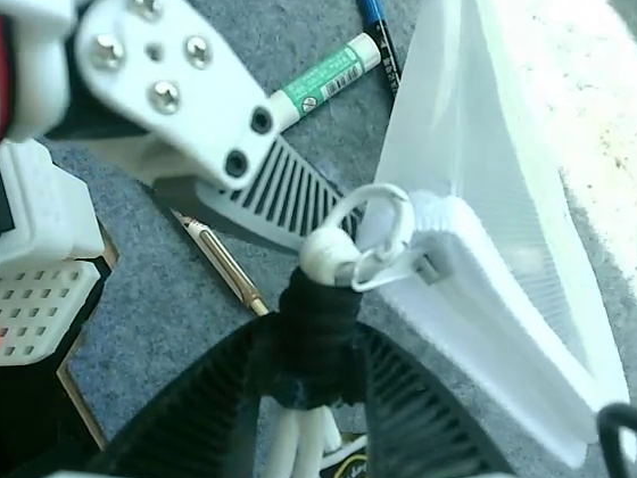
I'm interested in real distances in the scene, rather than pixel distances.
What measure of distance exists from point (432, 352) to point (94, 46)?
247 mm

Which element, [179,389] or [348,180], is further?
[348,180]

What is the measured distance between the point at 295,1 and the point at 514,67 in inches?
5.55

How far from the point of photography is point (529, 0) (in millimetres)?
321

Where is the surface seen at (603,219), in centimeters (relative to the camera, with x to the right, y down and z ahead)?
(17.3, -1.2, 30.6)

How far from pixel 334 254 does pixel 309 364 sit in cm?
2.6

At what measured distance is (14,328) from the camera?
27.3 cm

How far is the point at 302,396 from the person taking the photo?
0.117 m

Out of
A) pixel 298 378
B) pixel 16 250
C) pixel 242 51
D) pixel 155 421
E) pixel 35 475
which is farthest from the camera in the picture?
pixel 242 51

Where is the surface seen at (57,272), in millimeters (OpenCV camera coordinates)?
(-137, 18, 276)

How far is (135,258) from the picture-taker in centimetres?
28.8

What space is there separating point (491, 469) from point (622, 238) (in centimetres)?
27.9

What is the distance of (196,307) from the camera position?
11.27 inches

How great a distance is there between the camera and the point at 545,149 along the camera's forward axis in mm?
309

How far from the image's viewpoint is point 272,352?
117 mm

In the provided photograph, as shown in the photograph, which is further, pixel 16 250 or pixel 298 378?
pixel 16 250

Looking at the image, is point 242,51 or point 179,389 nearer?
point 179,389

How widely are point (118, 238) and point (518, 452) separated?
0.253 m

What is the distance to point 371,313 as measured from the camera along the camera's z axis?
0.959ft

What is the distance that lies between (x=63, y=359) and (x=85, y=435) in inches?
1.65

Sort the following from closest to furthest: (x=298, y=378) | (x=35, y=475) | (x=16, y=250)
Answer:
(x=298, y=378), (x=16, y=250), (x=35, y=475)

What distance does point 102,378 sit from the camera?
0.917 ft

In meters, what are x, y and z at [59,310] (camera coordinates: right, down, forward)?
(-0.134, 0.037, 0.273)
